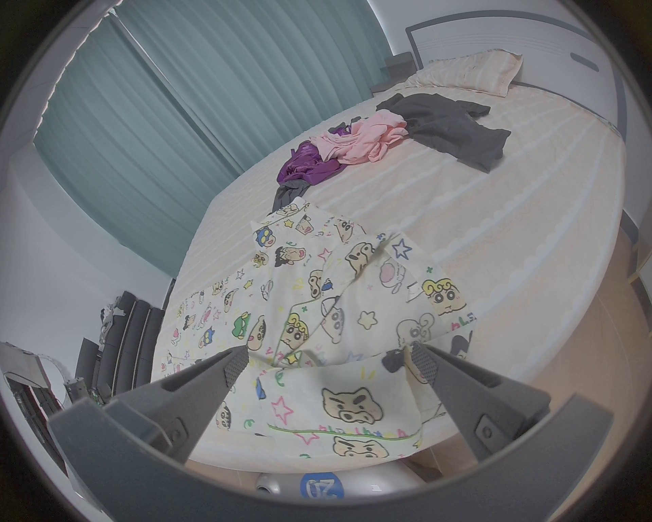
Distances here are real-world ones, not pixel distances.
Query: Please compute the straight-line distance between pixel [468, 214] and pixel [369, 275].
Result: Roughly 16.5 centimeters.
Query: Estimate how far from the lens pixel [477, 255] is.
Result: Depth: 16.6 centimeters.
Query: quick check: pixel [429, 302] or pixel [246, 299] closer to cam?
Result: Pixel [429, 302] sits closer.
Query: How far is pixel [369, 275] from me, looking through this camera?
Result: Somewhere near 21.9 centimeters.
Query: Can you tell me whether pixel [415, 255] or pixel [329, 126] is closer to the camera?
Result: Pixel [415, 255] is closest.
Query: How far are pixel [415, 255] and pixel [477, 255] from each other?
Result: They're about 7.8 centimeters apart.
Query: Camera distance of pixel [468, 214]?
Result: Around 19.8 centimeters.
